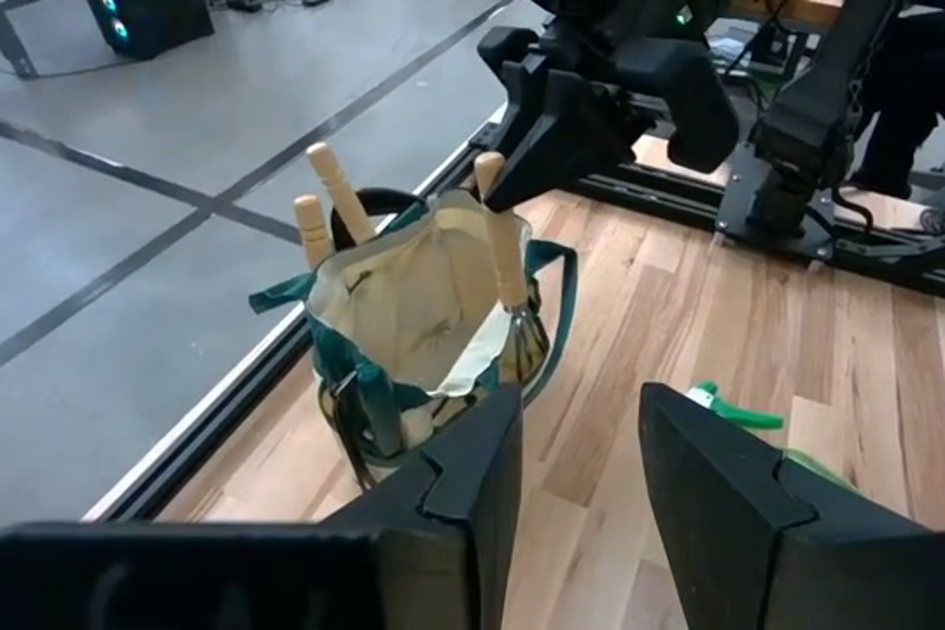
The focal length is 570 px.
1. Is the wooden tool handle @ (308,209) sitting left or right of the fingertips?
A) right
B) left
B)
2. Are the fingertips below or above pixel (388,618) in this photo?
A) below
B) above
B)
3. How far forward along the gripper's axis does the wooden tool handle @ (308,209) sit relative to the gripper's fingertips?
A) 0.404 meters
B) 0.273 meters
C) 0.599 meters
B)
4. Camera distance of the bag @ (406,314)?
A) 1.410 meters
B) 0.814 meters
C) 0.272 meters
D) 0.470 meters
D)
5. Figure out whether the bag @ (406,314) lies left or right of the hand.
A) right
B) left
B)
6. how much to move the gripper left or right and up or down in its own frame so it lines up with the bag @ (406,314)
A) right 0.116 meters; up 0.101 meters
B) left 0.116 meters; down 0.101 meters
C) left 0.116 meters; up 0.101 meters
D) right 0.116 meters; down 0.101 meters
B)
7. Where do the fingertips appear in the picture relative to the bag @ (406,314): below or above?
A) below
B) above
A)
